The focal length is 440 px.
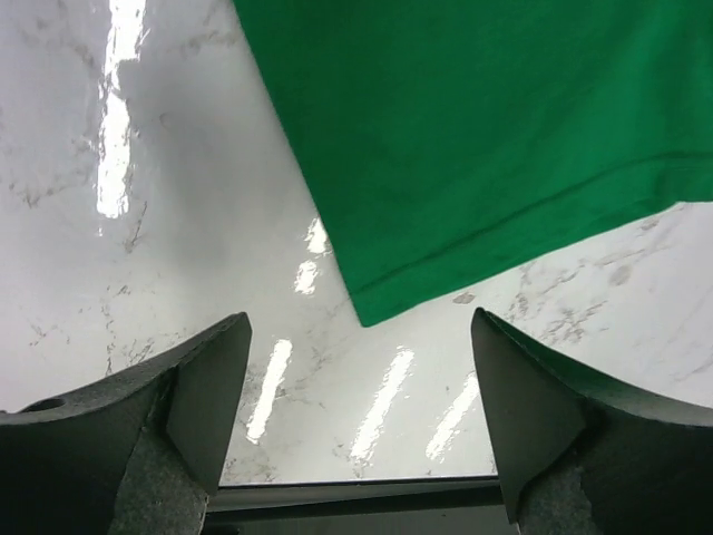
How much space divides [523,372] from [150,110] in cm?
13.1

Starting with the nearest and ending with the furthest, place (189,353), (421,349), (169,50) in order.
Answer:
(189,353) < (169,50) < (421,349)

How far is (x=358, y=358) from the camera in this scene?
21.3 cm

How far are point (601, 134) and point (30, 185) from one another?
0.690 ft

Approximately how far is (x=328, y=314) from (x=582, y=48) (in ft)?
0.472

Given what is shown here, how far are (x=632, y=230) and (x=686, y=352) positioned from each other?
0.449ft

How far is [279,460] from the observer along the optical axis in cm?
23.7

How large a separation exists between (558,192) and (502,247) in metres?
0.034

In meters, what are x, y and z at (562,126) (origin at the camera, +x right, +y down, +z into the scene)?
(0.080, -0.057, 0.173)

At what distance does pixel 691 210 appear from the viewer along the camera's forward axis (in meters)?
0.222

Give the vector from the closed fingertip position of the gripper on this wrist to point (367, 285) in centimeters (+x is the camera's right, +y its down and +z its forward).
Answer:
(0.4, -1.2, 3.9)

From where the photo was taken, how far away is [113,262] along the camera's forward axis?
15.6cm

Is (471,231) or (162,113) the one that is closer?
(162,113)

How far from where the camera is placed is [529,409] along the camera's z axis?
9.9 cm

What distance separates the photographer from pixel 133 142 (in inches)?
5.41

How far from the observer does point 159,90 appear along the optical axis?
132mm

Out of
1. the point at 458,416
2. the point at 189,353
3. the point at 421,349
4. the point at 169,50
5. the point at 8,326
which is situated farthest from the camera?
the point at 458,416

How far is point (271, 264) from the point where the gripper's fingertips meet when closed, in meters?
0.047

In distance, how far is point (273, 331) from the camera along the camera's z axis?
7.51 inches

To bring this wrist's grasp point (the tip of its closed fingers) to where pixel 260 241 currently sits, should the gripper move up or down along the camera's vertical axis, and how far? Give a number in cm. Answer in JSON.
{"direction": "up", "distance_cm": 2.9}

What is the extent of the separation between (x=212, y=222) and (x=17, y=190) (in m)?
0.059

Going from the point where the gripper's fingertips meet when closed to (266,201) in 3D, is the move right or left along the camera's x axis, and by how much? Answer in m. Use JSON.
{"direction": "left", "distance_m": 0.033}

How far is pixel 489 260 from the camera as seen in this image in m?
0.198

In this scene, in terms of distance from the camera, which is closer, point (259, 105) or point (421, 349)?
point (259, 105)

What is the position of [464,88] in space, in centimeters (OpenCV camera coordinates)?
(3.6, -6.5, 15.5)

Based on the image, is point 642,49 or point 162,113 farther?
point 642,49

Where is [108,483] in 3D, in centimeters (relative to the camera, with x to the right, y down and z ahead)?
(-4.0, 3.4, 6.8)
